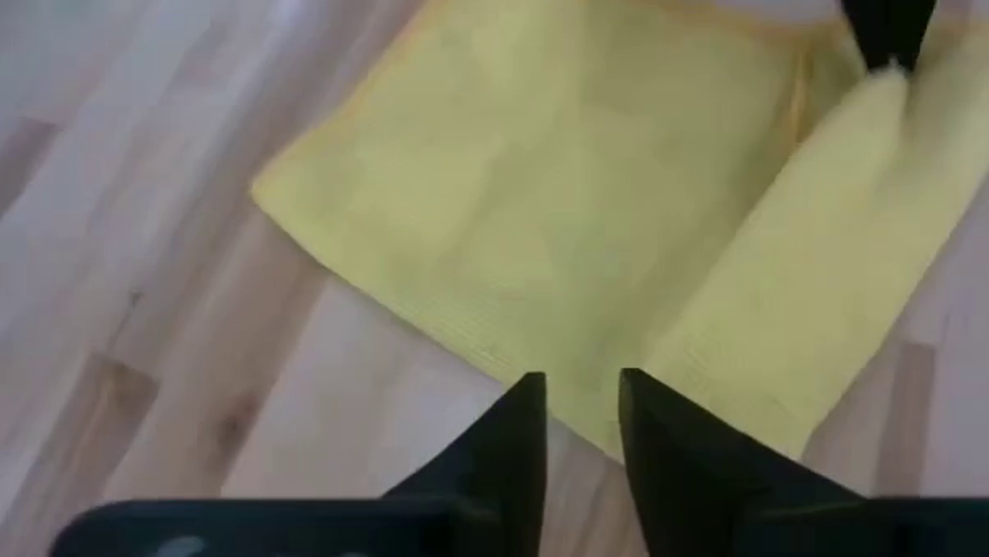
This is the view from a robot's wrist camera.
What depth would a depth sensor at the camera report for the yellow cloth at (621, 183), in mm?
179 millimeters.
Move the jaws to point at the yellow cloth at (621, 183): how far each way, in mm?
Right 20 millimeters, up 32 millimeters.
